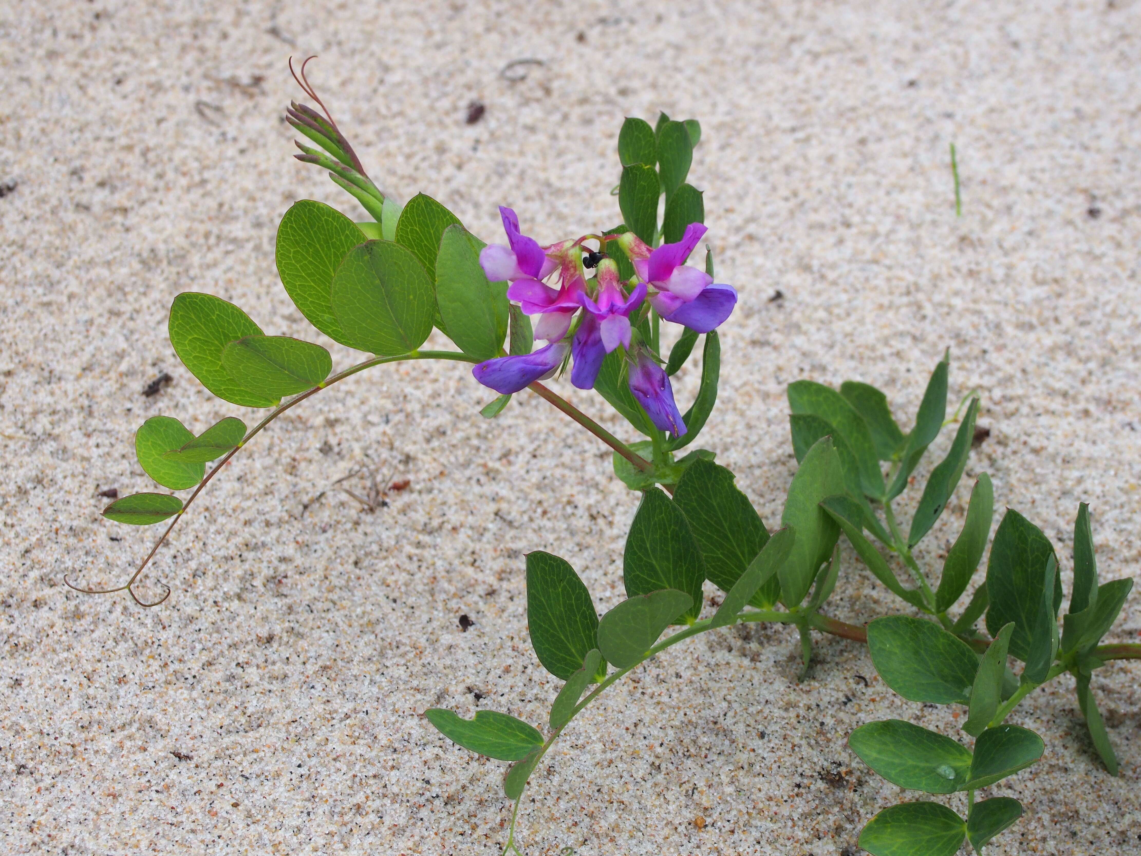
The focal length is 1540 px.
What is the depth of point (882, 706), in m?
0.373
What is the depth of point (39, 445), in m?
0.429
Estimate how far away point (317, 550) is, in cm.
41.3
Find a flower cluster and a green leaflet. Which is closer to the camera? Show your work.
Flower cluster: at (600, 310), depth ≈ 29.5 cm
Green leaflet: at (809, 519), depth ≈ 33.6 cm
Comparison: 29.5 < 33.6
Closer: flower cluster
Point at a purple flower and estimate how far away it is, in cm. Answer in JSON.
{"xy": [520, 368], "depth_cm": 30.3}
